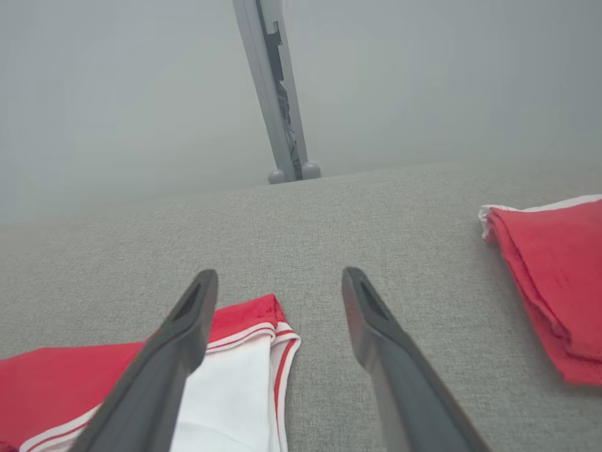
1. What is the distance between the sleeve seen at 239,383 and the point at 242,405, measured point to point?
Around 0.5 inches.
2. What's the depth of the point at 592,302 in this frame?
The camera is 6.6 inches from the point at 592,302.
3. Of the point at 46,319 and the point at 242,405, which one is farther from the camera?
That's the point at 46,319.
4. whats closer to the camera the point at 296,62 or the point at 256,364
Going with the point at 256,364.
5. I'd like the distance from the camera to the sleeve seen at 239,383.
Depth: 7.1 inches.
6. I need to know which of the point at 366,36 and the point at 238,404 is farther from the camera.
That would be the point at 366,36.
7. How far do you reckon the point at 256,364 is from the point at 366,36?
Straight line: 20.4 inches.
8. how far between the point at 592,302 and the point at 46,319
Roughly 16.2 inches in a straight line.
